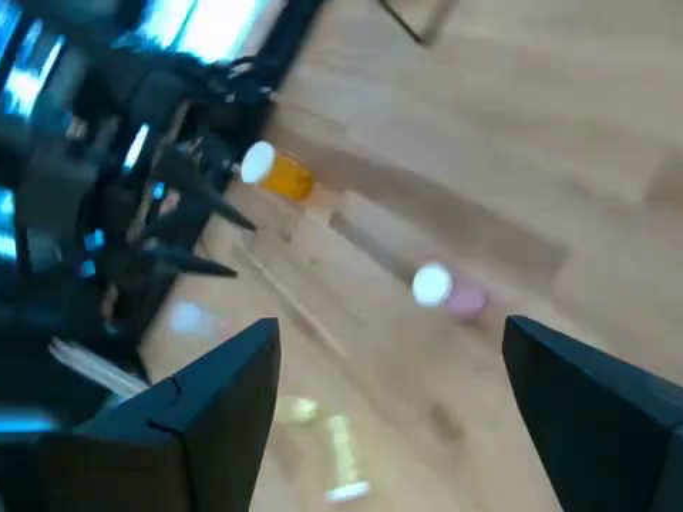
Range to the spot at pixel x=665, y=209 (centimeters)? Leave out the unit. 27.5
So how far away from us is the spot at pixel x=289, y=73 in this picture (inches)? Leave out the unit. 24.1
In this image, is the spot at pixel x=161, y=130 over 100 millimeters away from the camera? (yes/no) yes
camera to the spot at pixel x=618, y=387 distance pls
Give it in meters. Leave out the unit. 0.068
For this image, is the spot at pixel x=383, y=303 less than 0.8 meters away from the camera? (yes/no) yes
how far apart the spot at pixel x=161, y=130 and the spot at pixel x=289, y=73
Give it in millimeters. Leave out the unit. 341
